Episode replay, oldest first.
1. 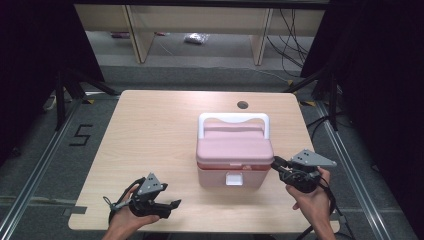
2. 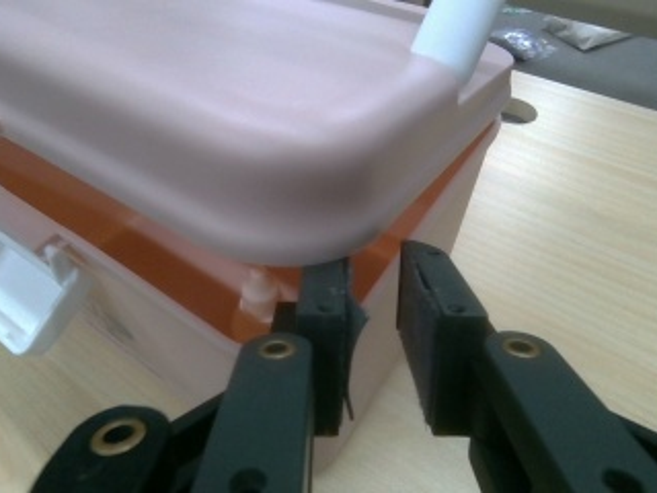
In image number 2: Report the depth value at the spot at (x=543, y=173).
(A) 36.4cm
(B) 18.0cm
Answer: A
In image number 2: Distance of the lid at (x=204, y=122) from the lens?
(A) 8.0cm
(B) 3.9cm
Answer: A
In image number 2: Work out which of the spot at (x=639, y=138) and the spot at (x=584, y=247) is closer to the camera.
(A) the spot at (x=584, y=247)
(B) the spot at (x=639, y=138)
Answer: A
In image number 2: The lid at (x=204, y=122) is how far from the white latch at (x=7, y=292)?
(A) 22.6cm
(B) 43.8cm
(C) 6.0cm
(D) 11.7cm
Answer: D
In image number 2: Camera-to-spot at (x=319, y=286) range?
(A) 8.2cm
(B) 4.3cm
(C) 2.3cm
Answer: A
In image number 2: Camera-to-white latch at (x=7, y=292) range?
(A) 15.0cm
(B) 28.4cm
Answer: A
